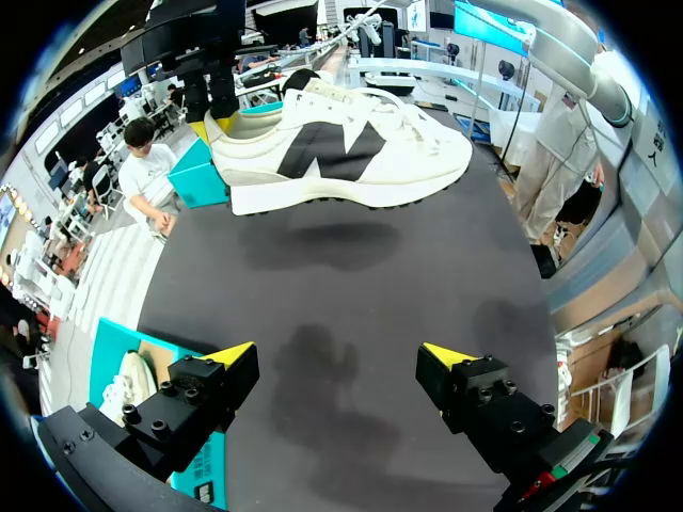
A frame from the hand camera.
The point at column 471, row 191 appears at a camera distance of 50 cm.
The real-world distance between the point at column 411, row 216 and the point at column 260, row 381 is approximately 44 cm.
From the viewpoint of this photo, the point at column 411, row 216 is 47 cm away.
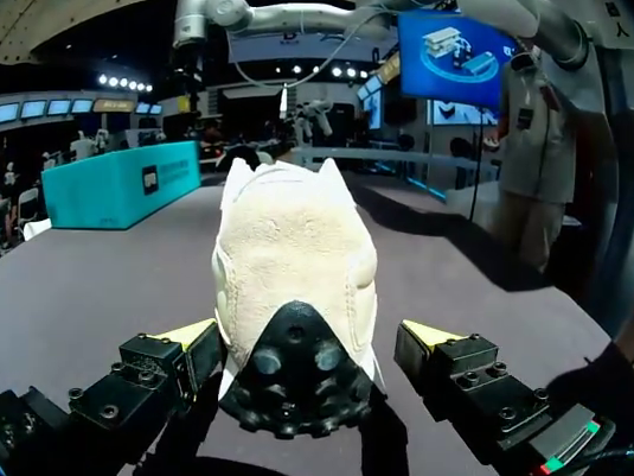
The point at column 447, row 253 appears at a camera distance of 30 cm.
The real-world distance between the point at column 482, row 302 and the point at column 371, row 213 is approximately 28 cm.
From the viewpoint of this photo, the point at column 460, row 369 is 6 cm away.
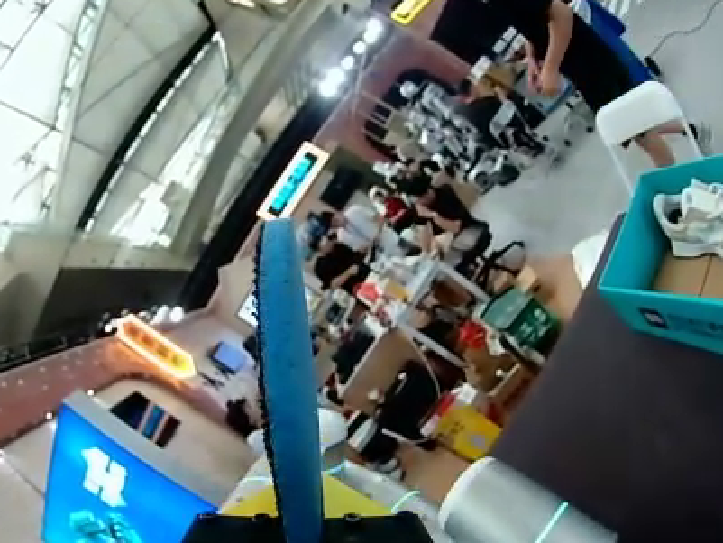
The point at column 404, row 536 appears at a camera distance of 7 cm.
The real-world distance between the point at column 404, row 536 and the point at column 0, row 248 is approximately 478 cm.
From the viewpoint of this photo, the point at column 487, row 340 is 221 cm away.
